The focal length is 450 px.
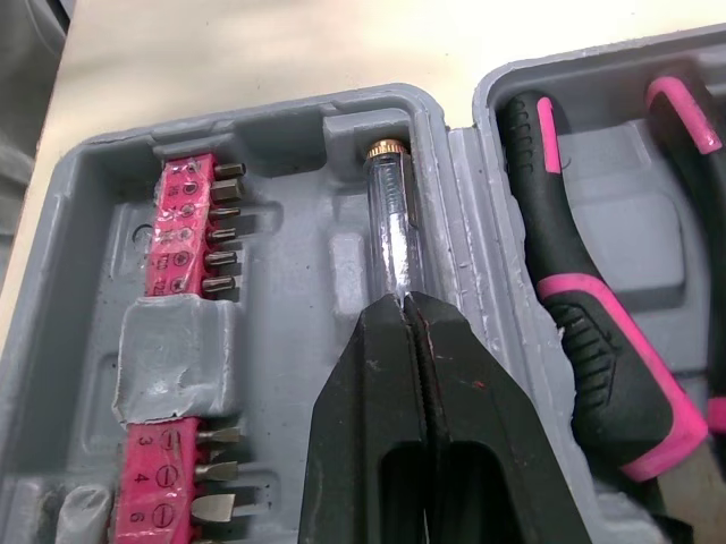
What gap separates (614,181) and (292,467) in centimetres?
10.9

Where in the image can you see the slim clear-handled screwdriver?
(391, 227)

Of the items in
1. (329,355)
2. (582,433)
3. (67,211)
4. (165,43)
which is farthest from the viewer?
(165,43)

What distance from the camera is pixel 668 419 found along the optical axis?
0.267 ft

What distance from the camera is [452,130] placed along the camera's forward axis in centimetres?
11.7

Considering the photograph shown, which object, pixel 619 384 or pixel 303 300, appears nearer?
pixel 619 384

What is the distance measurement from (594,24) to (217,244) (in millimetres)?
140

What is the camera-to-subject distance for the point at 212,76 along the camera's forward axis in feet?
0.54

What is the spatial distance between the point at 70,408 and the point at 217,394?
0.144 ft

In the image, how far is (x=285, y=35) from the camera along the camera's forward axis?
6.62 inches

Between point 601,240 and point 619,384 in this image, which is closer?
point 619,384

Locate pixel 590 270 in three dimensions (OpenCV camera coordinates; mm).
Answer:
(50, 0, 97)

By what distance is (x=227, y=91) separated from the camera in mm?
159

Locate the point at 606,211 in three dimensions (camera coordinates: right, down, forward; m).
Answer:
(0.063, -0.015, 0.114)

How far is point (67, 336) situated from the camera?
120 mm

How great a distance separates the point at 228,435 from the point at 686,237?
0.393ft

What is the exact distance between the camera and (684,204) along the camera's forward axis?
111 millimetres

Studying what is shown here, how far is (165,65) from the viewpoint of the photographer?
0.17 meters
